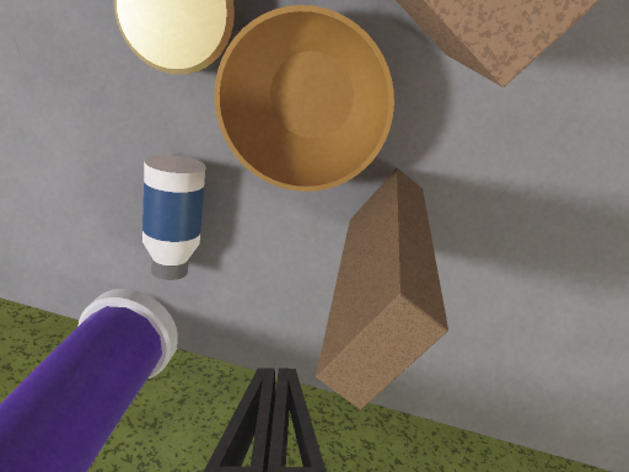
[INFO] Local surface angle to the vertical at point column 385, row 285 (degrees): 0
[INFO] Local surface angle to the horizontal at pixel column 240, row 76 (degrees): 59
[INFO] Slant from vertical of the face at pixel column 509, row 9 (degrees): 90
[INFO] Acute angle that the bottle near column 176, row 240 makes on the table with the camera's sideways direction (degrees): 81
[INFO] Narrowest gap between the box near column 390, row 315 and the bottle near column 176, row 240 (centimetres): 11.7
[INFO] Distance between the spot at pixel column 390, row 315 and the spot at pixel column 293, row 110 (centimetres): 22.5
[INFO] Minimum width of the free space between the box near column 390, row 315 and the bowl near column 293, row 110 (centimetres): 2.4
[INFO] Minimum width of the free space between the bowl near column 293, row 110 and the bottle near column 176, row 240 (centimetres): 3.8
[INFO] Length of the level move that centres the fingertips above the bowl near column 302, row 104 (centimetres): 4.3
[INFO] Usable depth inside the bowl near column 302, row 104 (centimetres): 4.4
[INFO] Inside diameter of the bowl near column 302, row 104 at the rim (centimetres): 11.5
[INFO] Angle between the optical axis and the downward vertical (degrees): 23
